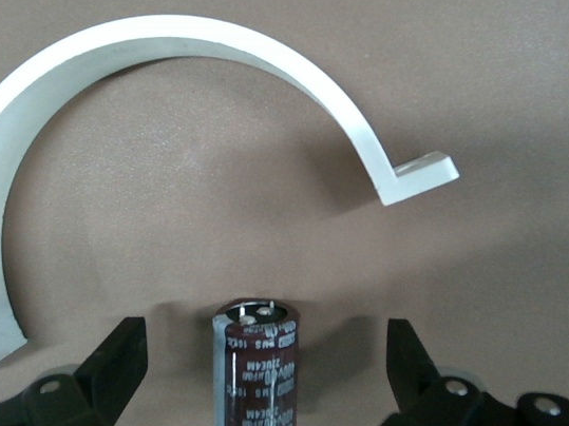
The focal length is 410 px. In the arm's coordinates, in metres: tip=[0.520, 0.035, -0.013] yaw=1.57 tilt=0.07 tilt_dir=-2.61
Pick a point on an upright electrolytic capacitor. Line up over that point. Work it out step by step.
Upright electrolytic capacitor: at (258, 368)
Spot straight below the gripper: (266, 341)
Offset right in the image: about 0.001 m
Offset up in the image: about 0.005 m (measured parallel to the ground, though from here the point appears below the landing spot)
Image right, in the arm's axes = (cos(yaw), sin(yaw)) = (cos(1.57), sin(1.57)) = (0.001, 1.000)
Image up, in the arm's axes = (-sin(yaw), cos(yaw)) = (-1.000, 0.001)
Move = offset right * image right + offset up * image up = 0.001 * (0.001, 1.000) + 0.005 * (-1.000, 0.001) = (-0.005, 0.001) m
Goal = tip + move = (0.520, 0.035) + (-0.005, 0.001) = (0.515, 0.036) m
Length of the move = sqrt((-0.005)^2 + 0.001^2) = 0.005 m
Lined up to begin with (within 0.02 m)? 0.005 < 0.02, so yes
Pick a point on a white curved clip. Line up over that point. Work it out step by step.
White curved clip: at (163, 45)
Spot straight below the gripper: (266, 341)
Offset right in the image: about -0.030 m
Offset up in the image: about 0.111 m
Image right, in the arm's axes = (cos(yaw), sin(yaw)) = (cos(1.57), sin(1.57)) = (0.001, 1.000)
Image up, in the arm's axes = (-sin(yaw), cos(yaw)) = (-1.000, 0.001)
Move = offset right * image right + offset up * image up = -0.030 * (0.001, 1.000) + 0.111 * (-1.000, 0.001) = (-0.111, -0.030) m
Goal = tip + move = (0.520, 0.035) + (-0.111, -0.030) = (0.409, 0.005) m
Length of the move = sqrt((-0.111)^2 + (-0.030)^2) = 0.115 m
Lined up to begin with (within 0.02 m)? 0.115 >= 0.02, so no
